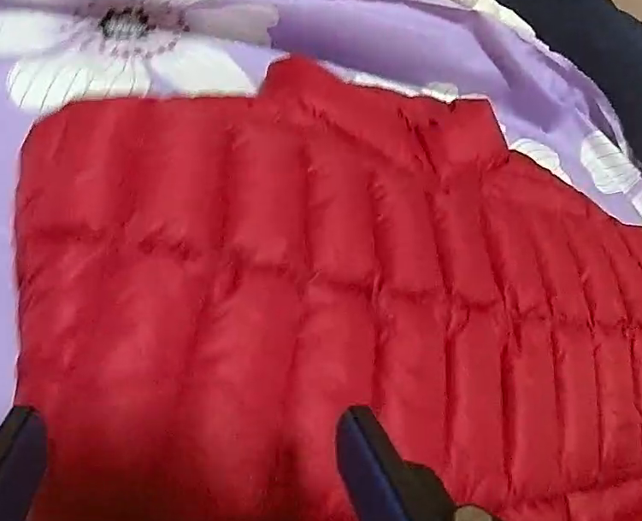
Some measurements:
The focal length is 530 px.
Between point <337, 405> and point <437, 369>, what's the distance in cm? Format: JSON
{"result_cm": 5.3}
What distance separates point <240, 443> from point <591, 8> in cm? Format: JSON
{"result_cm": 59.0}
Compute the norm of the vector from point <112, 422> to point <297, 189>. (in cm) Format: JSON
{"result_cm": 13.7}
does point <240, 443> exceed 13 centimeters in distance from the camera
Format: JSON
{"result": true}
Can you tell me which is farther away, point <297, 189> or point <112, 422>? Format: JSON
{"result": "point <297, 189>"}
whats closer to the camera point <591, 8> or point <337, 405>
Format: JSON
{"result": "point <337, 405>"}
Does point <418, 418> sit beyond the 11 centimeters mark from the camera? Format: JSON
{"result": true}
